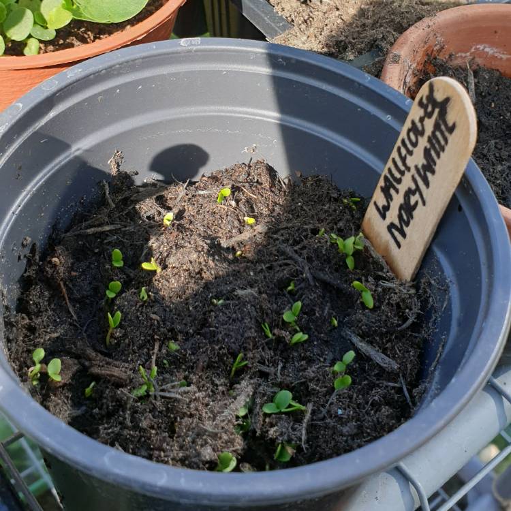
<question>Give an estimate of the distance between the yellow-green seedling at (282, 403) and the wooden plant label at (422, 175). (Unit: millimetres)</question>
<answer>~93 millimetres</answer>
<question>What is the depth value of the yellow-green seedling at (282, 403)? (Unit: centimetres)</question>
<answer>I'd say 29.4 centimetres.</answer>
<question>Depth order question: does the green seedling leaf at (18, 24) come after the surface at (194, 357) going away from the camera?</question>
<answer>Yep.</answer>
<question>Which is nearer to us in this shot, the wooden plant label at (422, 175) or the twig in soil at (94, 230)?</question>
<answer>Should be the wooden plant label.</answer>
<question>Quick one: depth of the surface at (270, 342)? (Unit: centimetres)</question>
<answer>Close to 31.7 centimetres.</answer>
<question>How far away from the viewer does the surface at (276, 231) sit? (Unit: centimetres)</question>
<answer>It's 34.8 centimetres away.</answer>
